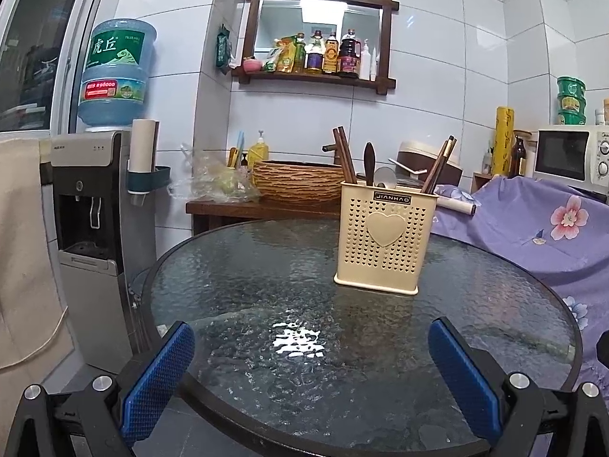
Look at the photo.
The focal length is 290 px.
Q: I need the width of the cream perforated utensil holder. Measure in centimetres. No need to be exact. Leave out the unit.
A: 13
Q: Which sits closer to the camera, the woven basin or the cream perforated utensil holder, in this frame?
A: cream perforated utensil holder
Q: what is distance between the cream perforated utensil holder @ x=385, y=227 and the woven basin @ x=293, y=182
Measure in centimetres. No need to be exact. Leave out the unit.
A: 62
